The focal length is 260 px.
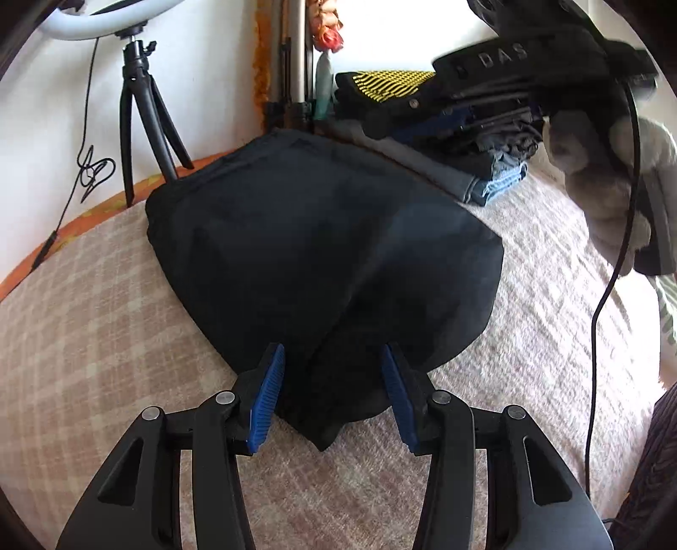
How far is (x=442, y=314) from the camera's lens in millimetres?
133

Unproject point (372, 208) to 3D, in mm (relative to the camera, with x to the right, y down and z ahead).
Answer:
(26, -49, 169)

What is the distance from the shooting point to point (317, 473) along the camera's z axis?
10.1cm

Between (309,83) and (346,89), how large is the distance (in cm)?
4.9

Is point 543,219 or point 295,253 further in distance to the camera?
point 543,219

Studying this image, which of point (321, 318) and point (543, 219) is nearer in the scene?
point (321, 318)

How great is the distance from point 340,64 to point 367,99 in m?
0.11

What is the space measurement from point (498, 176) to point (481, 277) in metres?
0.17

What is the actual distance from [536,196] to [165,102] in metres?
0.55

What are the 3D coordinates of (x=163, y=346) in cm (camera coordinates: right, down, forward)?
(-10.8, 4.2, 13.6)

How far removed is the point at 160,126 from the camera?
0.625ft

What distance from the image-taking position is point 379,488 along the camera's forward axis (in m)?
0.10

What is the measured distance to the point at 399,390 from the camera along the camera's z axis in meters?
0.08

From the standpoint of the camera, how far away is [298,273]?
0.14m

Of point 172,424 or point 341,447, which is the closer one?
point 172,424

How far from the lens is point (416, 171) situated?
274mm

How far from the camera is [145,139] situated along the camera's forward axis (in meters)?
0.25
